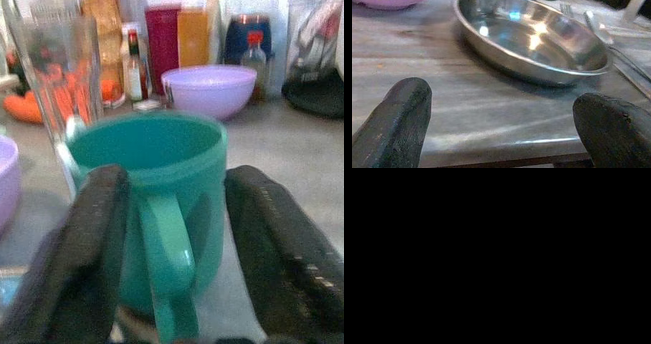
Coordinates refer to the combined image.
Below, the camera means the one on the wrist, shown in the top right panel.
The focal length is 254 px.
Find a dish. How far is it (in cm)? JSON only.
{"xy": [536, 37], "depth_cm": 26.8}
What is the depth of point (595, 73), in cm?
20.0
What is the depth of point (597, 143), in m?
0.086
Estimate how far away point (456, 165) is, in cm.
15.8
